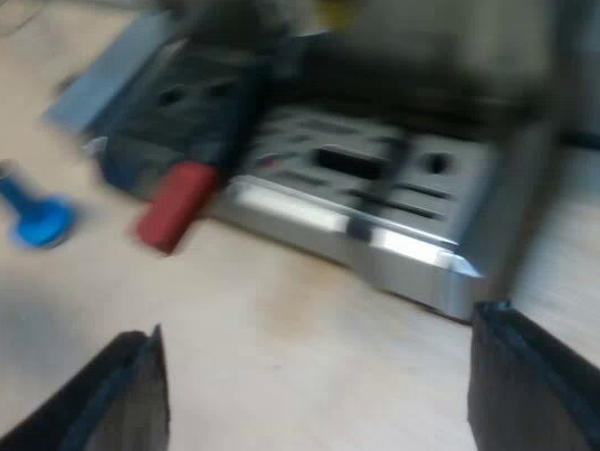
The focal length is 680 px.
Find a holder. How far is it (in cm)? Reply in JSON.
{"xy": [409, 187], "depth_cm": 41.7}
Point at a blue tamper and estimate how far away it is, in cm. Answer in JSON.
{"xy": [35, 215], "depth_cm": 53.3}
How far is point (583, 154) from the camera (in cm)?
47.0
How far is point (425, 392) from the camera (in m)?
0.396
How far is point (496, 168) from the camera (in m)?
0.410
